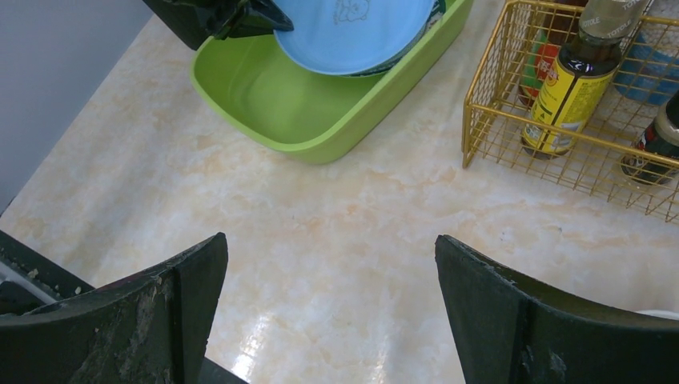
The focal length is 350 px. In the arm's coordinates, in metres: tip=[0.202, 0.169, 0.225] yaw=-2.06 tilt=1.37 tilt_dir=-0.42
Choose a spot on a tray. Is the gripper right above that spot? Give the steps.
Tray: at (307, 112)
Where the gripper would land: (399, 317)
Error right in the picture: about -0.101 m
Error up in the picture: about 0.269 m
Picture right, in the arm's axes = (cos(yaw), sin(yaw)) = (cos(-2.06), sin(-2.06)) = (-0.470, -0.883)
Picture up, in the arm's axes = (-sin(yaw), cos(yaw)) = (0.883, -0.470)
Move = error right * picture right + error up * picture up = -0.101 * (-0.470, -0.883) + 0.269 * (0.883, -0.470) = (0.285, -0.037) m
New position = tip + move = (0.202, 0.169) + (0.285, -0.037) = (0.487, 0.132) m
Length of the move = sqrt(0.285^2 + (-0.037)^2) = 0.287 m
Lined up (within 0.02 m)? 0.287 >= 0.02, so no
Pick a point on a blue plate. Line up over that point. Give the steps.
Blue plate: at (352, 34)
Where the gripper would land: (399, 317)
Error right in the picture: about -0.020 m
Error up in the picture: about 0.319 m
Picture right, in the arm's axes = (cos(yaw), sin(yaw)) = (cos(-2.06), sin(-2.06)) = (-0.470, -0.883)
Picture up, in the arm's axes = (-sin(yaw), cos(yaw)) = (0.883, -0.470)
Move = error right * picture right + error up * picture up = -0.020 * (-0.470, -0.883) + 0.319 * (0.883, -0.470) = (0.291, -0.132) m
New position = tip + move = (0.202, 0.169) + (0.291, -0.132) = (0.493, 0.037) m
Length of the move = sqrt(0.291^2 + (-0.132)^2) = 0.320 m
Already lined up (within 0.02 m)? 0.320 >= 0.02, so no
